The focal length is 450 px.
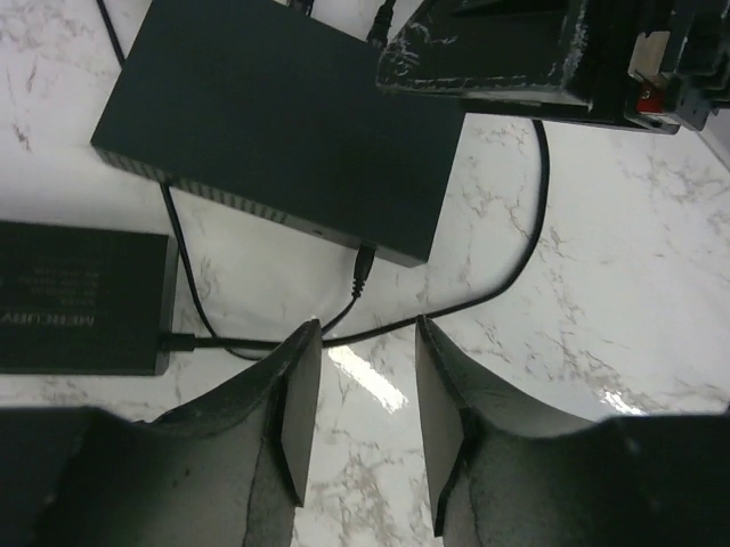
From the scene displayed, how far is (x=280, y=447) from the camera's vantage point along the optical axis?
0.08 m

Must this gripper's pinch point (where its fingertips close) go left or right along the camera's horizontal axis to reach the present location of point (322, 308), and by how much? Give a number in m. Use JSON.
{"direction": "left", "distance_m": 0.024}

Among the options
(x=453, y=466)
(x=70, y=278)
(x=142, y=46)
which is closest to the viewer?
(x=453, y=466)

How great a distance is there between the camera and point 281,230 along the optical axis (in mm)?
228

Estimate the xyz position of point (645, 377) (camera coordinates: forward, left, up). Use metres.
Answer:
(0.282, -0.174, -0.066)

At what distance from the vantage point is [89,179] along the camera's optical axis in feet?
0.68

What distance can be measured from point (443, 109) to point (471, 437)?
201 mm

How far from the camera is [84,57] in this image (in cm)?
21.2

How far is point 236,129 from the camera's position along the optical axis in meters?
0.20

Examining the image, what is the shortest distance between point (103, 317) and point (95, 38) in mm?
142

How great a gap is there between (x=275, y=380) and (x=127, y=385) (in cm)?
14.4

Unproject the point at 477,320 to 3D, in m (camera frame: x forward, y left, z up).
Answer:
(0.254, -0.060, -0.026)

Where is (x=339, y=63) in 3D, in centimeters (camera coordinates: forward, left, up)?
(22.0, 1.6, 10.5)

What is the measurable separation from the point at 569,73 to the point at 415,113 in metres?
0.13

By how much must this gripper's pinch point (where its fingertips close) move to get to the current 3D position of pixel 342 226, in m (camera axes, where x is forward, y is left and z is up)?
(0.063, 0.012, 0.042)

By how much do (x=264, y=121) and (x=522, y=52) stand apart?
0.13 meters

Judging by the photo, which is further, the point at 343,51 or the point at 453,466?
the point at 343,51

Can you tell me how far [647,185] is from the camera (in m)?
0.30

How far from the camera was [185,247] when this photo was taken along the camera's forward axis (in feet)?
0.70

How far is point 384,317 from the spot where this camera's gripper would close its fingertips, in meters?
0.09

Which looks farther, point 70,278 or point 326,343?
point 326,343

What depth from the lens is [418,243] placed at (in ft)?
0.73

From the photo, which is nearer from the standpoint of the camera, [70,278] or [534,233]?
[70,278]

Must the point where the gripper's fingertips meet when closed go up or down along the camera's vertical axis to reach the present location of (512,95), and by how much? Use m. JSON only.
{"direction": "up", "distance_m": 0.068}

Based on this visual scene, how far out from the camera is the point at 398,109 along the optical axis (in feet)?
0.74

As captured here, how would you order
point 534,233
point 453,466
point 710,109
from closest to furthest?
point 453,466
point 710,109
point 534,233

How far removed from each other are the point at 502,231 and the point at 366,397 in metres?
0.12
